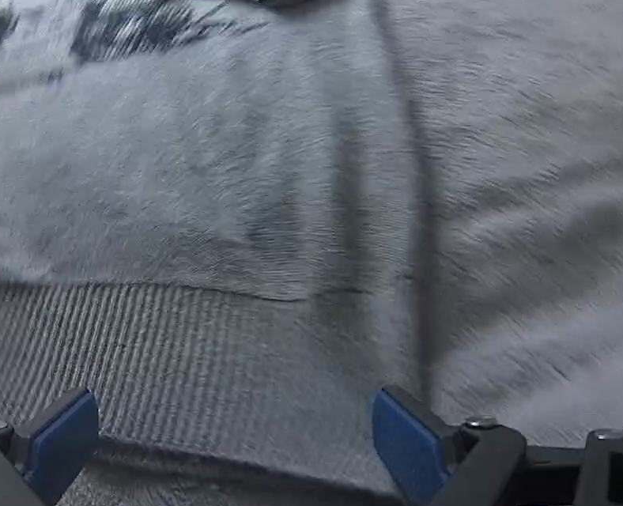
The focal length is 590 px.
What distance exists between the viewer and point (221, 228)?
20.7 cm

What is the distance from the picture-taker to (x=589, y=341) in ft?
0.533

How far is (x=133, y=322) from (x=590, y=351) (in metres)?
0.143

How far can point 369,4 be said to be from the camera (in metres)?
0.315

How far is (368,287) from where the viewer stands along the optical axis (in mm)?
184

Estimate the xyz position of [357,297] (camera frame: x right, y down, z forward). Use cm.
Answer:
(1.4, 1.4, 18.2)

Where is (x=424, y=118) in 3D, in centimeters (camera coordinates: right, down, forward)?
(4.9, -5.7, 24.5)

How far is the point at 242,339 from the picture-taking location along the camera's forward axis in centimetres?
17.4

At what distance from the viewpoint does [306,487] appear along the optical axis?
141mm

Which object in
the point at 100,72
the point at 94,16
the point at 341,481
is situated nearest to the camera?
the point at 341,481

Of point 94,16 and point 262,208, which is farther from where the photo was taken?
point 94,16

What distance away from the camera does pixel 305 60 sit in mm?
284

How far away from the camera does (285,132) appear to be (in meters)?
0.241

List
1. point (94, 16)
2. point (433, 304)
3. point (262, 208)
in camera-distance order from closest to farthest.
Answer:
point (433, 304) < point (262, 208) < point (94, 16)

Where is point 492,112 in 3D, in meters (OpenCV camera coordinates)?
(0.080, -0.060, 0.243)

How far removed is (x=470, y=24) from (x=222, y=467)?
0.265 m

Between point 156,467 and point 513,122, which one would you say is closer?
point 156,467

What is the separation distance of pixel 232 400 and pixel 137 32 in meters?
0.261

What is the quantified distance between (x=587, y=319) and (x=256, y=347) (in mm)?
103

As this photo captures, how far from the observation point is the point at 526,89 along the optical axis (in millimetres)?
253

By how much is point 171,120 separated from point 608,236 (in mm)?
190

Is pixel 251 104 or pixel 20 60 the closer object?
pixel 251 104

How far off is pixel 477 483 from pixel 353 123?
0.186 meters
